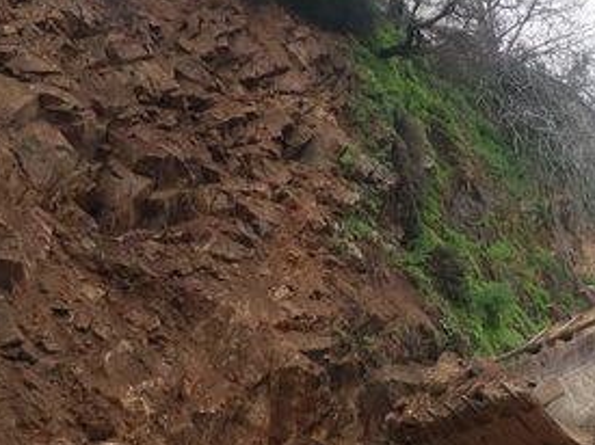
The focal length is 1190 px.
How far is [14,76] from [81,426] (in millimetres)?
4454

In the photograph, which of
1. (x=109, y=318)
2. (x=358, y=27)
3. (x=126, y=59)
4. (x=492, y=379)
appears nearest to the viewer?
(x=492, y=379)

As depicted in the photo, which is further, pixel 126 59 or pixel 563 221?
pixel 563 221

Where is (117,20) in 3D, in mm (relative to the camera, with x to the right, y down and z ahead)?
(-2288, -2594, 15613)

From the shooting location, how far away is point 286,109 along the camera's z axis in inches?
625

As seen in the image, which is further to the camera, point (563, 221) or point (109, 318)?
point (563, 221)

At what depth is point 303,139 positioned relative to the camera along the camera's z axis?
1548 centimetres

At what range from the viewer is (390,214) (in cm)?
1581

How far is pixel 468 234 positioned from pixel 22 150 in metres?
7.25

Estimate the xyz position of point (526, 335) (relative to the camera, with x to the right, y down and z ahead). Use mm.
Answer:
(3182, 1577, 16255)

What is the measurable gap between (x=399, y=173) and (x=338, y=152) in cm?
112

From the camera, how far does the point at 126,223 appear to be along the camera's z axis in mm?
13482

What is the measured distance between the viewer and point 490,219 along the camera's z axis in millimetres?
18098

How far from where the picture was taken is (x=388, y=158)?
16.4m

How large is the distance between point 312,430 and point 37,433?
3183mm

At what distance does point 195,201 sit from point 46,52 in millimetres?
2460

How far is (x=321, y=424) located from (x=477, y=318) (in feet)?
12.2

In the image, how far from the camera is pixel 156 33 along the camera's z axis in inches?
628

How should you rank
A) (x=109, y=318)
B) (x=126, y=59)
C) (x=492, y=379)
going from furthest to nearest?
(x=126, y=59)
(x=109, y=318)
(x=492, y=379)

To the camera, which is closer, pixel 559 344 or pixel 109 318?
pixel 559 344

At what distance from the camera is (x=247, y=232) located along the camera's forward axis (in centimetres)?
1375

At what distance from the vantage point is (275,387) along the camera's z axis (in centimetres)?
1244

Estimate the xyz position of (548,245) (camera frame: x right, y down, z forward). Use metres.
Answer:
(4.16, 0.37, 19.40)
